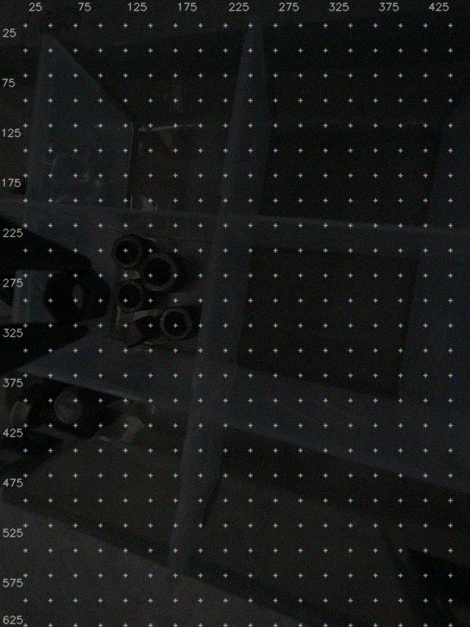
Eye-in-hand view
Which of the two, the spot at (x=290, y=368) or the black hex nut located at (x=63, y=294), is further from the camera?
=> spot at (x=290, y=368)
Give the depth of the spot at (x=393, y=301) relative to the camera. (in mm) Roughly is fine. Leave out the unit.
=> 124
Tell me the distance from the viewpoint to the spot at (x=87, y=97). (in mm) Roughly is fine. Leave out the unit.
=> 110
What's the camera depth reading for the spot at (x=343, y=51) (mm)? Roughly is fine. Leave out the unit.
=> 87
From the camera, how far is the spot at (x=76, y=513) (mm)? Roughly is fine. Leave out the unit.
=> 116
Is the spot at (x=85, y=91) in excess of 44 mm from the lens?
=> Yes.
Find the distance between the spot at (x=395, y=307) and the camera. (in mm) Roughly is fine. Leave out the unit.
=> 124
